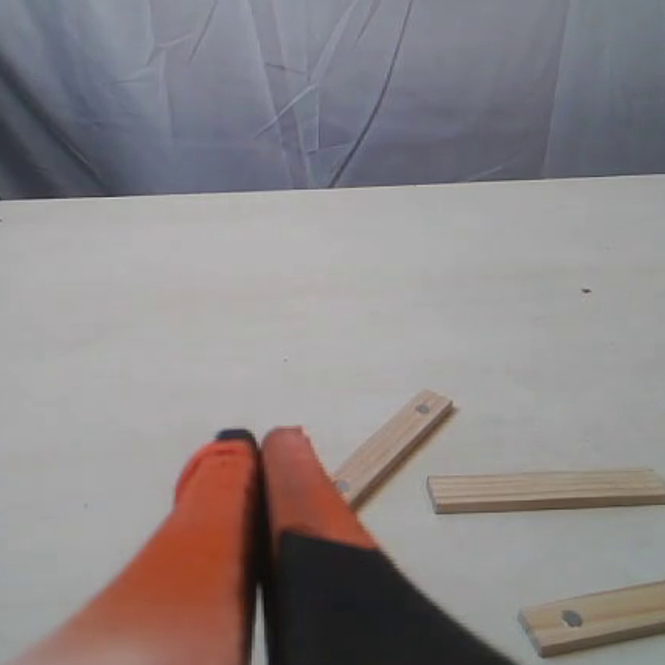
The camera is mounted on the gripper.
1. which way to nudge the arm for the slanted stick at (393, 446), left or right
right
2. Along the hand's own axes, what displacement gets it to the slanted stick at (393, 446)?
right by 2.8 inches / down by 6.0 inches / forward by 9.7 inches
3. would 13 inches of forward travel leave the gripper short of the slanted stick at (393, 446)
no
